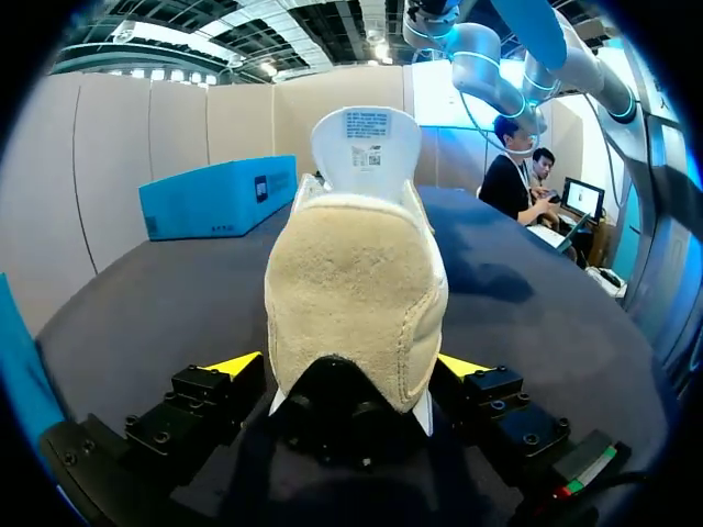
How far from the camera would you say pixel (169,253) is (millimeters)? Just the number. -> 342
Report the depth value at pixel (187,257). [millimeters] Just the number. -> 323
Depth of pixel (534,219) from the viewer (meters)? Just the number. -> 1.052
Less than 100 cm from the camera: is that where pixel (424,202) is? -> yes
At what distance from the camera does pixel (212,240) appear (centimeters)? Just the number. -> 38.4
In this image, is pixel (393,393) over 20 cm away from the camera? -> no
